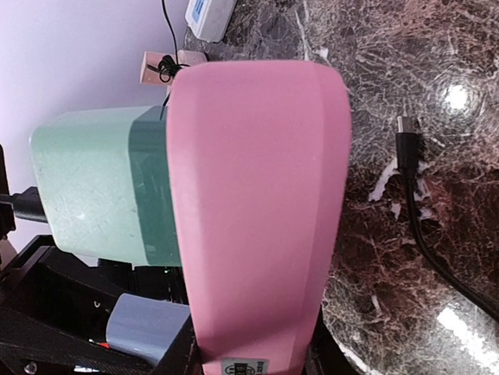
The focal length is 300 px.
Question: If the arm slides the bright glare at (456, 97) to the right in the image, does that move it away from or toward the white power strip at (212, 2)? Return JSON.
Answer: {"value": "away from"}

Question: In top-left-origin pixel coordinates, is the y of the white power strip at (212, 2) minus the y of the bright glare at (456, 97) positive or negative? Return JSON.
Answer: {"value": "negative"}

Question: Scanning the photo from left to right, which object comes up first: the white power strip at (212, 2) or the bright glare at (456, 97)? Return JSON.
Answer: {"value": "the white power strip"}

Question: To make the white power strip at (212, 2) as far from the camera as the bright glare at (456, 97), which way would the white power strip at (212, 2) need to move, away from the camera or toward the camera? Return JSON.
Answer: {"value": "toward the camera"}

